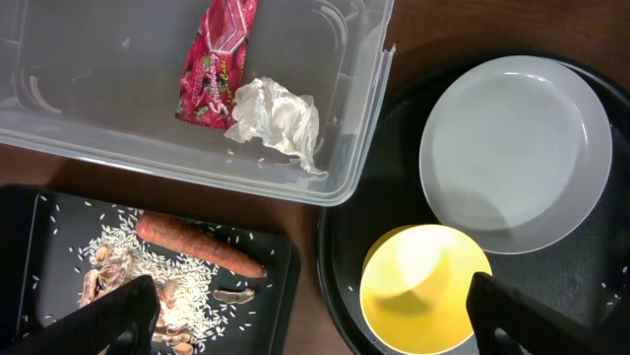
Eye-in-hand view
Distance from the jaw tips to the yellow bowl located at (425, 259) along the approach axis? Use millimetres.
Still 183 mm.

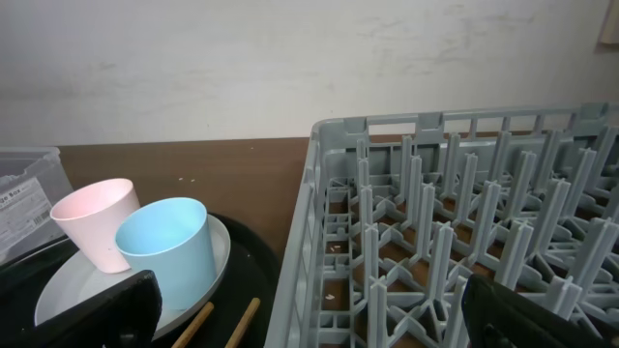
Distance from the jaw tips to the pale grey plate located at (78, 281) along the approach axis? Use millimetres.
Still 184 mm.

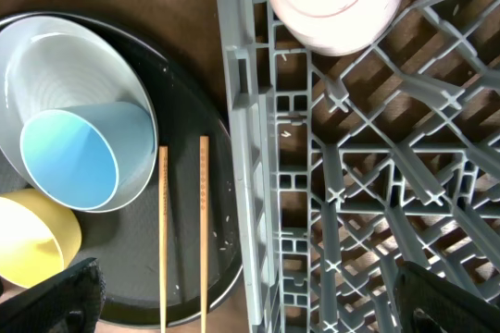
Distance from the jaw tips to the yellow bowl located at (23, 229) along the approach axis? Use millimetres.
Still 229 mm.

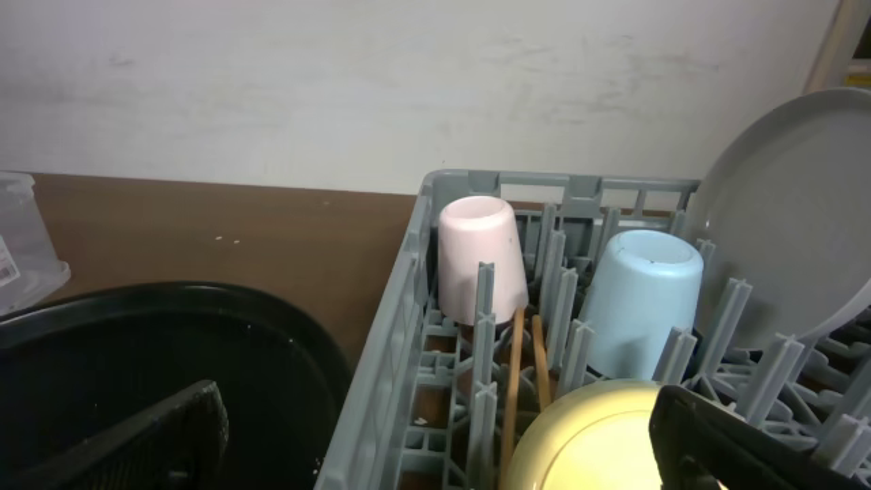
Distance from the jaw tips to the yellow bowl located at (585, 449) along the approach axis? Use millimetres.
Still 39 mm.

